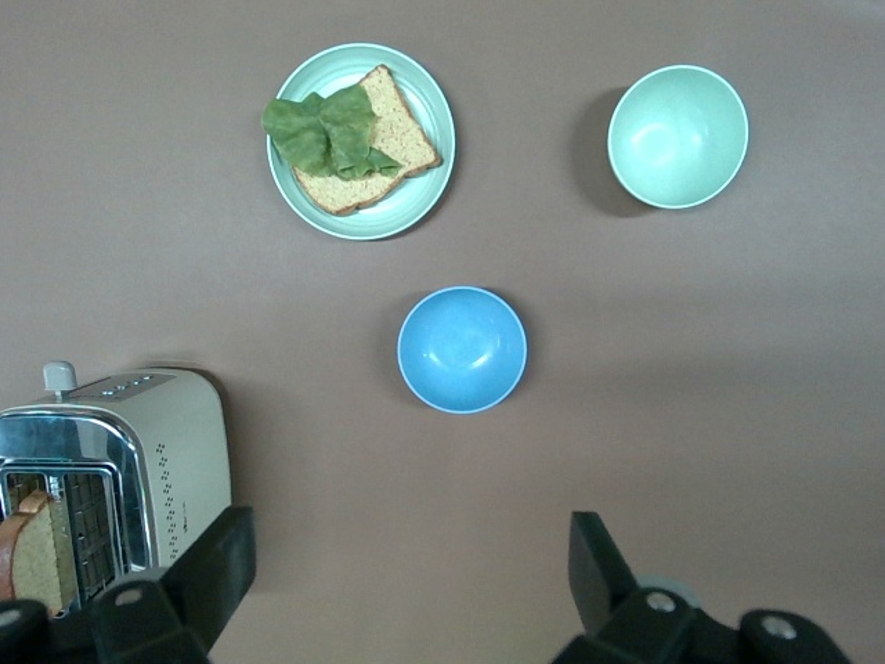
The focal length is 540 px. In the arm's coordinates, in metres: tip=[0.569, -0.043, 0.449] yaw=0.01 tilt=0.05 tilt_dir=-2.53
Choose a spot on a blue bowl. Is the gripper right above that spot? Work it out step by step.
Blue bowl: pixel (462, 349)
Where the gripper would land: (454, 346)
Error right in the picture ≈ 0.009 m
Error up in the picture ≈ -0.003 m
Picture right, in the arm's axes = (cos(yaw), sin(yaw)) = (cos(0.01), sin(0.01)) = (1.000, 0.010)
Picture up, in the arm's axes = (-sin(yaw), cos(yaw)) = (-0.010, 1.000)
Move = error right × picture right + error up × picture up = 0.009 × (1.000, 0.010) + (-0.003) × (-0.010, 1.000) = (0.009, -0.003) m
New position = tip + move = (0.569, -0.043) + (0.009, -0.003) = (0.578, -0.046) m
Distance to move = √(0.009² + (-0.003)²) = 0.009 m
Lined up (within 0.02 m)? 0.009 < 0.02, so yes
